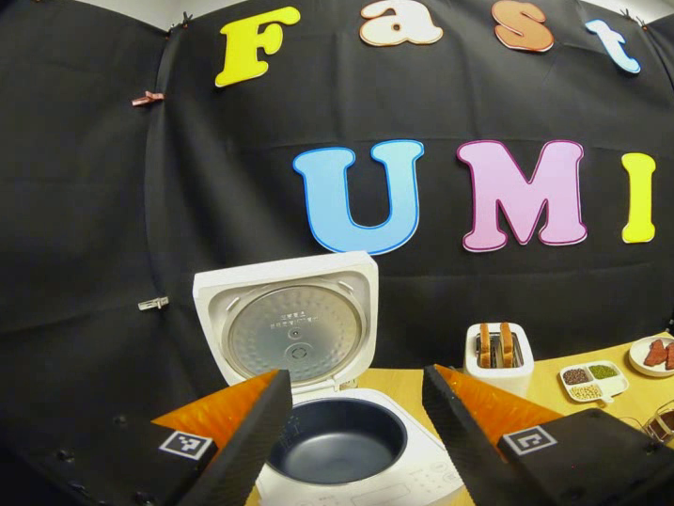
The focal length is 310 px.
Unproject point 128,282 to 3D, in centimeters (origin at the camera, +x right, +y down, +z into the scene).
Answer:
(-63.1, 11.3, 75.1)

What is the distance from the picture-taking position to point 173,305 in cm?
86.5

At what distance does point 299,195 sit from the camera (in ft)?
2.468

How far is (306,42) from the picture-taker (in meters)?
0.672

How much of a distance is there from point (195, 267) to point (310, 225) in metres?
0.403

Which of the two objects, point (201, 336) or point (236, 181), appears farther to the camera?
point (201, 336)

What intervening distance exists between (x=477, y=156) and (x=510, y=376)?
55.5 cm

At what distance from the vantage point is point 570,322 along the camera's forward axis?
24.57 inches

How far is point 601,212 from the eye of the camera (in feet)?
1.839

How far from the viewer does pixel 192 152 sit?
777mm

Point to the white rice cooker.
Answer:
[354,494]

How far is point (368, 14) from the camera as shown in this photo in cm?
61.6

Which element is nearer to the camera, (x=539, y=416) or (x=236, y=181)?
(x=539, y=416)

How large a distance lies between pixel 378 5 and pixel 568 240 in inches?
37.07

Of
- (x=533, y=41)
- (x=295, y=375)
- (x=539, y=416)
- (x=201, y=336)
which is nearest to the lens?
(x=539, y=416)

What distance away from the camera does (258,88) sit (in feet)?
2.370

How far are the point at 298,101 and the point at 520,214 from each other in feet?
2.184

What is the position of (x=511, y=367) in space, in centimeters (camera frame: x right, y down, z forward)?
(30.3, 23.5, 43.1)
